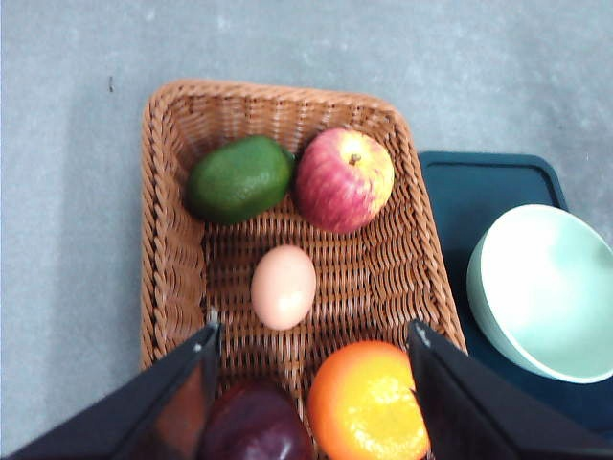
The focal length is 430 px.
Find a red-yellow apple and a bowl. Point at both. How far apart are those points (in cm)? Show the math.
Red-yellow apple: at (346, 170), depth ≈ 29.2 cm
Bowl: at (539, 280), depth ≈ 39.3 cm
Difference across the image ≈ 19.9 cm
Depth difference = 39.3 − 29.2 = 10.1 cm
Distance = √(difference across the image² + depth difference²) = √(19.9² + 10.1²) = 22.3 cm
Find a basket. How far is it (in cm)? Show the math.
Location: (381, 277)
Edge pixels: (303, 89), (303, 417)
Size in pixels = 417 − 89 = 328 px
True size ≈ 23.5 cm
Depth = focal length × true size / size in pixels = 430 × 23.5 / 328 = 30.8 cm
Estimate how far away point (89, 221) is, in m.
0.314
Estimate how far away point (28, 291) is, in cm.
28.7
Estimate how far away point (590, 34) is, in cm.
58.7
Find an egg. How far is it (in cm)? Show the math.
Location: (283, 282)
Edge pixels: (283, 245), (283, 329)
Size in pixels = 329 − 245 = 84 px
True size ≈ 5.7 cm
Depth = focal length × true size / size in pixels = 430 × 5.7 / 84 = 29.2 cm
